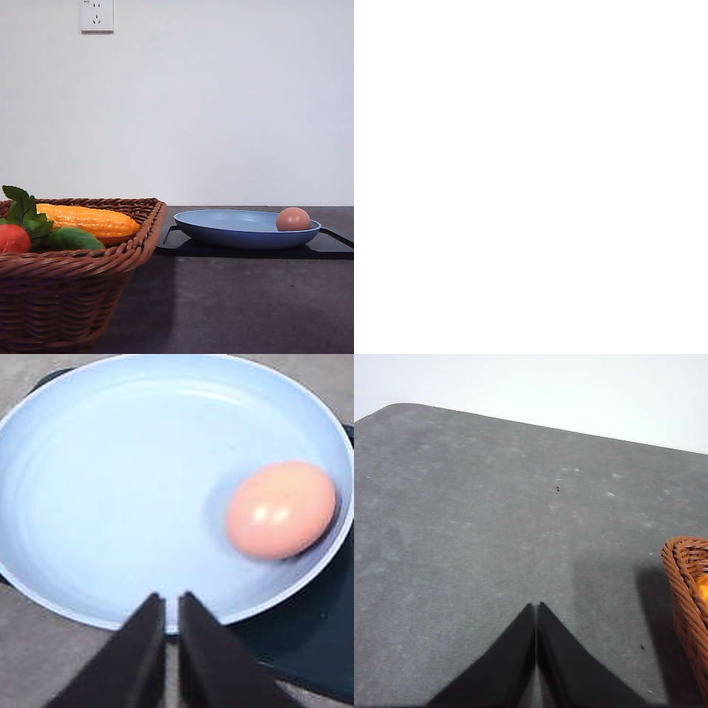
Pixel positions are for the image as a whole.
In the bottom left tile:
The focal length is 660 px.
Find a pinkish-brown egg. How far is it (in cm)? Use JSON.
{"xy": [281, 508], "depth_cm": 30.1}
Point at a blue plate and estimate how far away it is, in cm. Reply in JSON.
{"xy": [111, 485], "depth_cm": 36.5}
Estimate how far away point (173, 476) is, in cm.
36.8
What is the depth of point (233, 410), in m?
0.395
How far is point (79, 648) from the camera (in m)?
0.306
